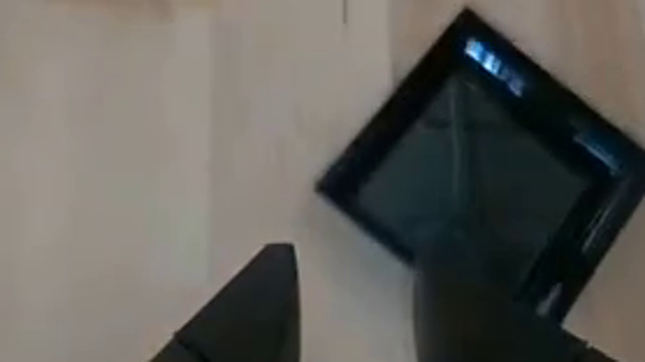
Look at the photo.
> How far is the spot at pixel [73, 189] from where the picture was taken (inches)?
6.7
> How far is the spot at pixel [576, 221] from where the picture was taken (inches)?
7.2
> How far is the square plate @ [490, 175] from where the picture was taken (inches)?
7.2
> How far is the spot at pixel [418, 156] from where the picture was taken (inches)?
7.1
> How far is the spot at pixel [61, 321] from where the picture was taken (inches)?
6.4
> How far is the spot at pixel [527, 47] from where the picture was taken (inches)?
7.9
